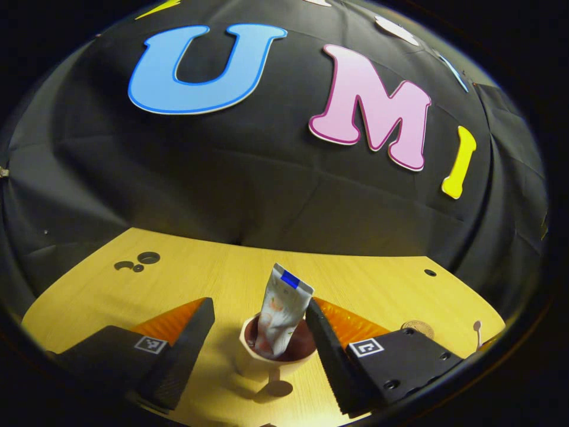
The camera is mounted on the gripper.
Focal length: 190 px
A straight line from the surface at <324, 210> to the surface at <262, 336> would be 34 cm long.
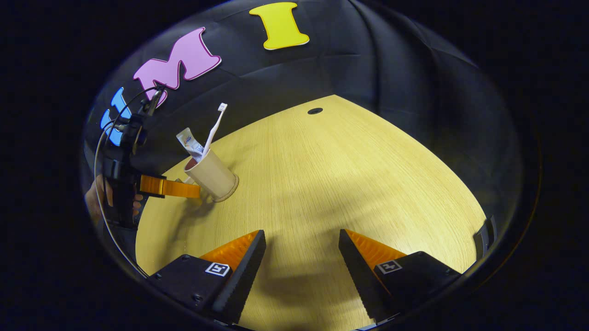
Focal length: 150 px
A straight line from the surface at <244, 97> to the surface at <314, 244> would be 56 cm long.
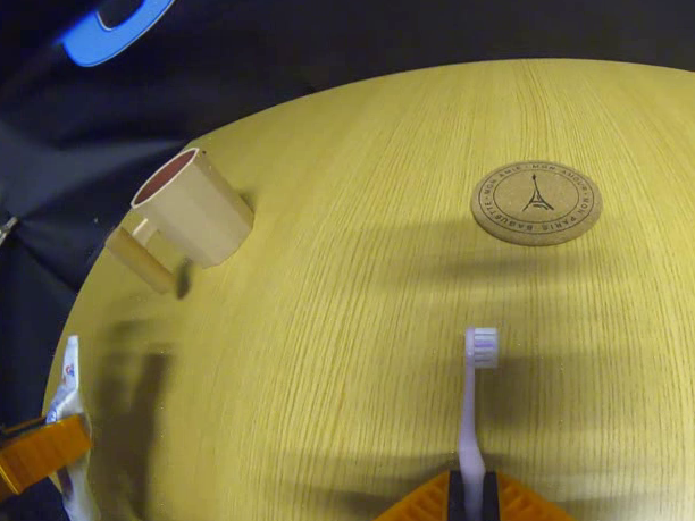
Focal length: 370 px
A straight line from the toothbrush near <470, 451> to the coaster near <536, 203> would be 19 cm long.
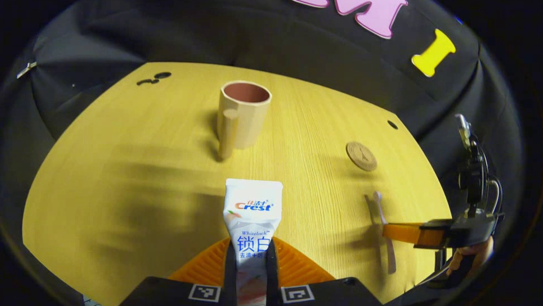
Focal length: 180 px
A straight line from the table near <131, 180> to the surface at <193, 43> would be 49 cm long.
